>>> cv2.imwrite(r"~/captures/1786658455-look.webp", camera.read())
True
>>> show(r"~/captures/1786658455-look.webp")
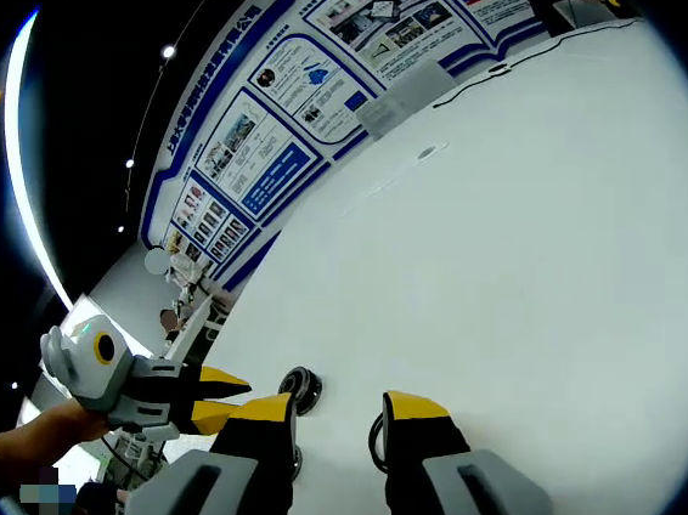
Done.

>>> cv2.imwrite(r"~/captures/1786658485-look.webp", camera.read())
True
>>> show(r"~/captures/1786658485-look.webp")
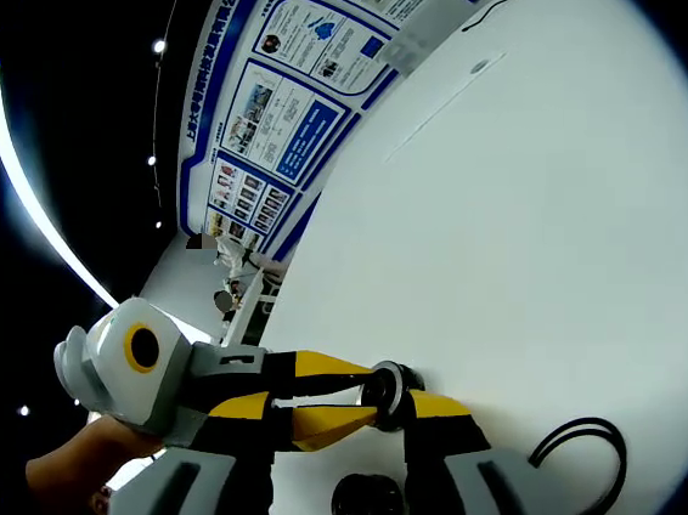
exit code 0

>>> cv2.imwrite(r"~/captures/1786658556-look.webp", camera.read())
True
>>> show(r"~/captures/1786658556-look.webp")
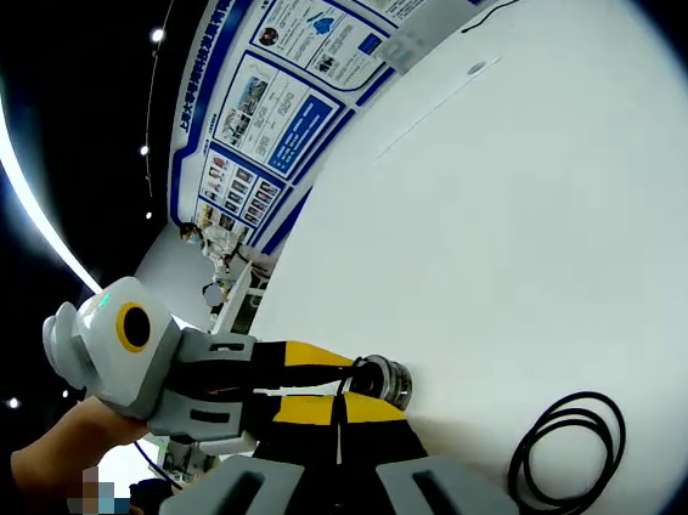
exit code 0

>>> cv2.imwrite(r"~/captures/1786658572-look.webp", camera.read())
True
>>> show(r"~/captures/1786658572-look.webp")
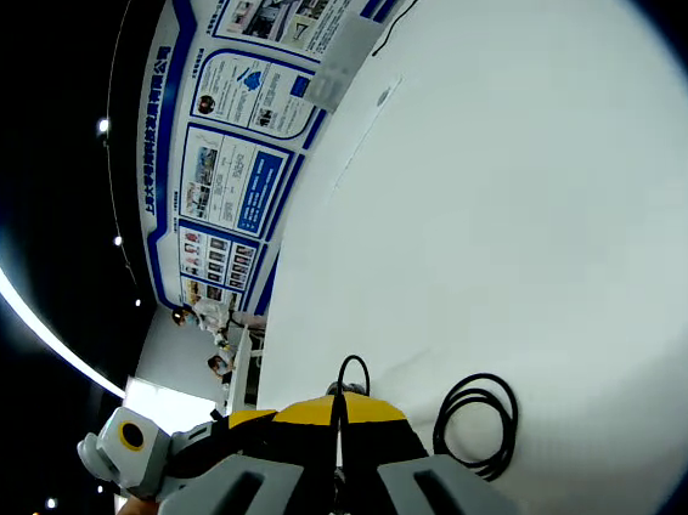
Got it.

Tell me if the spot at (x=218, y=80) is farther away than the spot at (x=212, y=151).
no
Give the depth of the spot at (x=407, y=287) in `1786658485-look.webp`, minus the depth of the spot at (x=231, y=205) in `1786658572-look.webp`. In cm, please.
-231 centimeters
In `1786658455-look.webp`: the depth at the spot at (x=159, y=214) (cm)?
about 306 centimeters
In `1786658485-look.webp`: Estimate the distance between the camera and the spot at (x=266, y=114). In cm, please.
about 212 centimeters
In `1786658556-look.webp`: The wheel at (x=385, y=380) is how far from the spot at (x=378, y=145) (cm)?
about 47 centimeters
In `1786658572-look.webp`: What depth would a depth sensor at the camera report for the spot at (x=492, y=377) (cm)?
about 9 centimeters
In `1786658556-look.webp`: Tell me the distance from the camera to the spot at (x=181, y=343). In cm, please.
about 15 centimeters
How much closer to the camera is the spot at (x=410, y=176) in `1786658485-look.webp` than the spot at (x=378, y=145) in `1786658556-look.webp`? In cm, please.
18 centimeters
